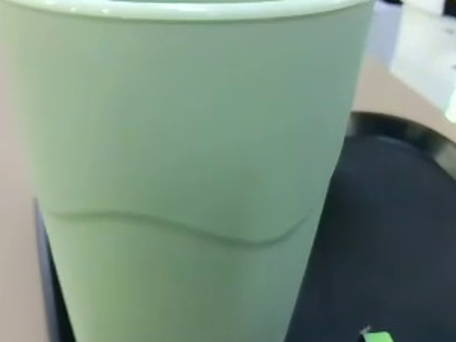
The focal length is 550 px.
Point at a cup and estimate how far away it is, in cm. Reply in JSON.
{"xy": [184, 59], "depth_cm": 8.4}
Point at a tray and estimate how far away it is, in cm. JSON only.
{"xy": [429, 254], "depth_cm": 26.0}
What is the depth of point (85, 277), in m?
0.129
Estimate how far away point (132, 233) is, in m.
0.109
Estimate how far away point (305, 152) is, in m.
0.103
